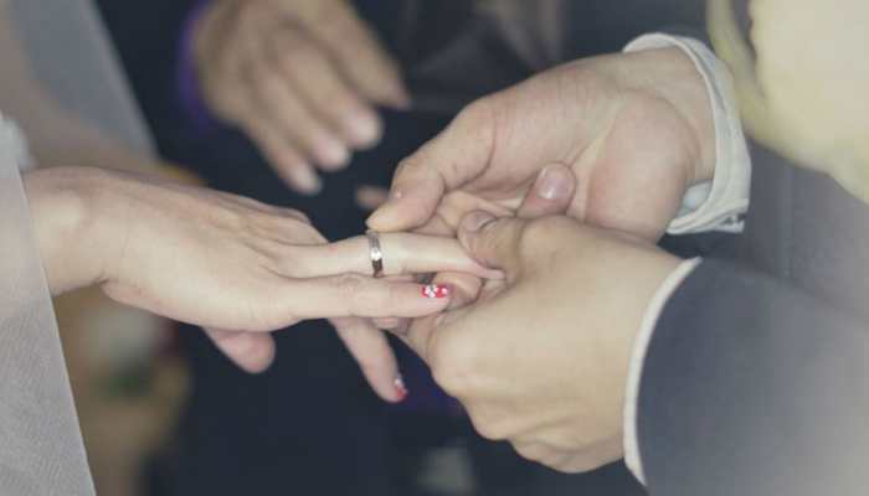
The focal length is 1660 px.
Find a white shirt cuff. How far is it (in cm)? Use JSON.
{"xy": [641, 360], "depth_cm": 61.5}
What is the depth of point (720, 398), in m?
0.592
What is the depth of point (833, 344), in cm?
58.8
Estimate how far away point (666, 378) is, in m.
0.602
